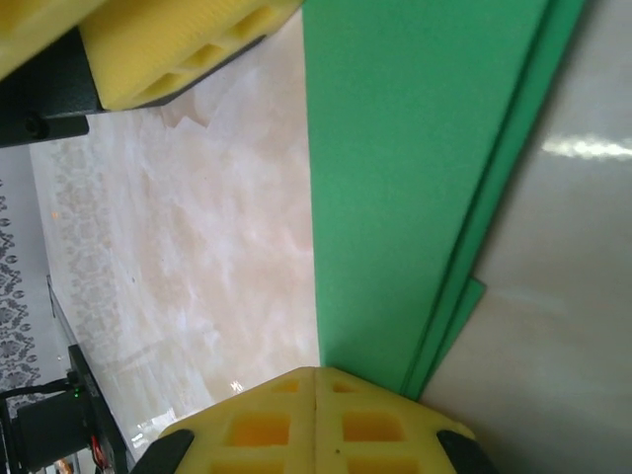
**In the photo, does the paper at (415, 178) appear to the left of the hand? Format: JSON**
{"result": false}

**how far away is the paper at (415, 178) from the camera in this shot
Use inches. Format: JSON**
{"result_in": 2.5}

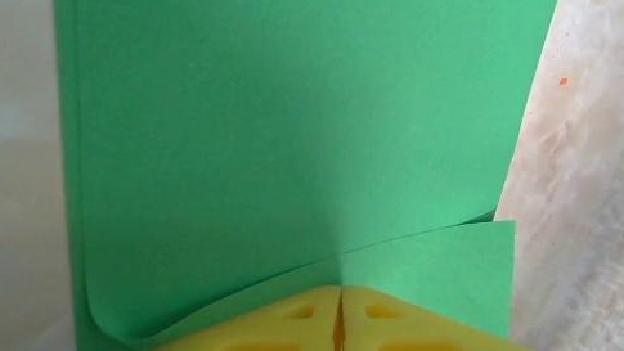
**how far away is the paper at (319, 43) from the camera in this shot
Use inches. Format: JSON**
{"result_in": 2.8}

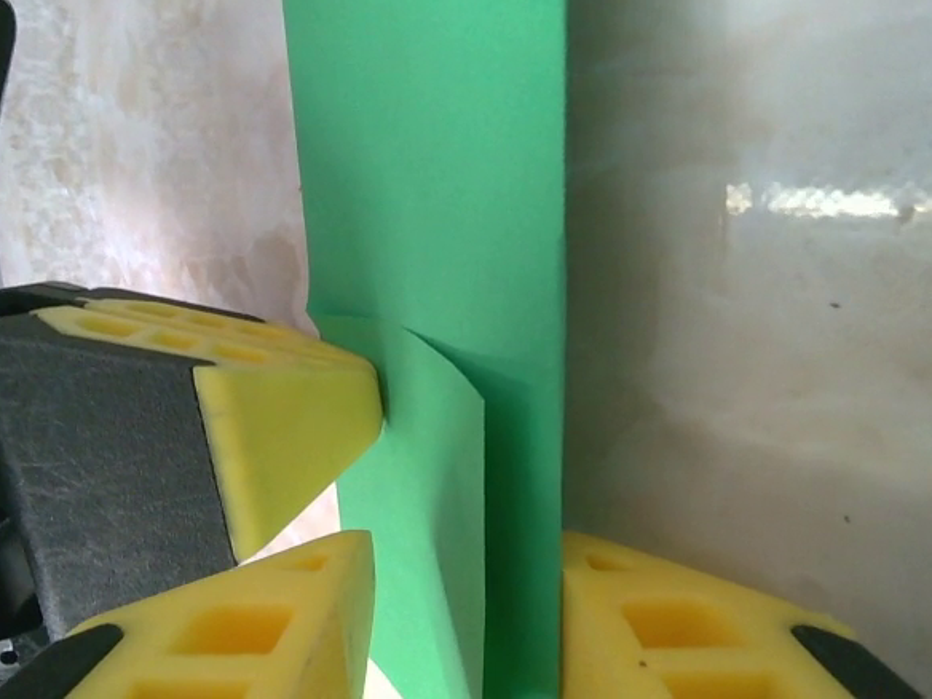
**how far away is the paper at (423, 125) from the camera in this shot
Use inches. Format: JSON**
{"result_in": 3.9}

